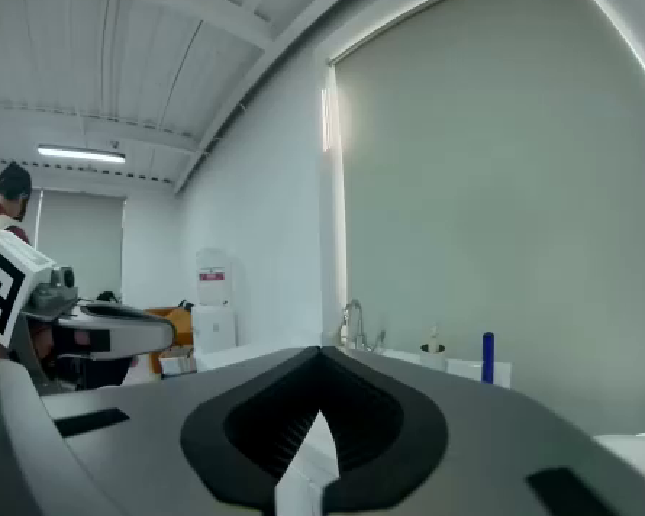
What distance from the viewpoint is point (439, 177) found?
0.76 m

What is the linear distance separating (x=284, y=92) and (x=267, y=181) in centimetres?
68.0

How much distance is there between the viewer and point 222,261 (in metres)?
1.60

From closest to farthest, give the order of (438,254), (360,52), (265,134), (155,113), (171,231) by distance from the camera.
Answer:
(438,254) < (360,52) < (265,134) < (155,113) < (171,231)

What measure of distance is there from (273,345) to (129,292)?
11.823 ft

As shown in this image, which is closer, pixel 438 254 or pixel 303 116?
pixel 438 254

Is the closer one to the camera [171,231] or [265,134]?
[265,134]

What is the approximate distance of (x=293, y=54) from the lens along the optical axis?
4.072 ft

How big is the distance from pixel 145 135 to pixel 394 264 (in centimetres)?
299.5

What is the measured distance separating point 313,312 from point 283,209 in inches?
23.40

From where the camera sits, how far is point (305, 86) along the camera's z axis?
3.687 feet

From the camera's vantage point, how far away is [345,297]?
109.1 cm

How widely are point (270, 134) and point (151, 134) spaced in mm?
1883

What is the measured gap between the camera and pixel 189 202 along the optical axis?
2992 millimetres

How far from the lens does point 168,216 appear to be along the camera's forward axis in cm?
353.2

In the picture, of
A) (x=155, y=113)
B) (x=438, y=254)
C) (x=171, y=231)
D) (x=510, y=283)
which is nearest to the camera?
(x=510, y=283)

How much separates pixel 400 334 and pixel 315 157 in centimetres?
93.0

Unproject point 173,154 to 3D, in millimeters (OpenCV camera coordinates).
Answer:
(-2191, -1462, 2620)

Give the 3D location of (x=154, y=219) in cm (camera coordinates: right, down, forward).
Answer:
(-303.8, -63.4, 336.0)

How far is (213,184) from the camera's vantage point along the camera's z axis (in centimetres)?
215.3

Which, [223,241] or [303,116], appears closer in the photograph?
[303,116]

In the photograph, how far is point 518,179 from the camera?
1.841ft

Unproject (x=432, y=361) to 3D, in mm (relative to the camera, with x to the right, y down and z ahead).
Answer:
(314, 305, 569)
